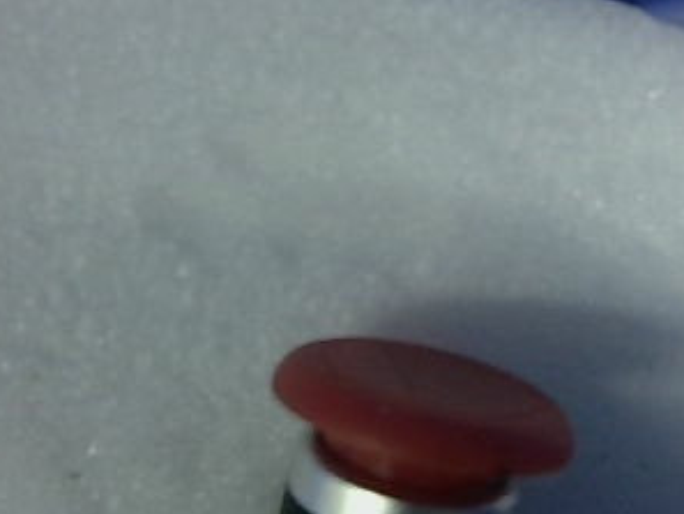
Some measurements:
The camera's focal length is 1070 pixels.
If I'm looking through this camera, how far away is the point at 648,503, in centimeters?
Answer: 16.2 cm or so.
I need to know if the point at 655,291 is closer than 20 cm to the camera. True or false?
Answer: True
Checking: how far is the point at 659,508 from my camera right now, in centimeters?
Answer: 16.2 cm, roughly.
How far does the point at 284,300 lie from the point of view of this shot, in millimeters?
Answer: About 153 mm.
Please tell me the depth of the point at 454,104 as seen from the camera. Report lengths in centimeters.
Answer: Estimated at 14.9 cm.
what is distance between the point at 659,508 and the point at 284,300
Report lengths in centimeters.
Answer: Roughly 6.6 cm in a straight line.
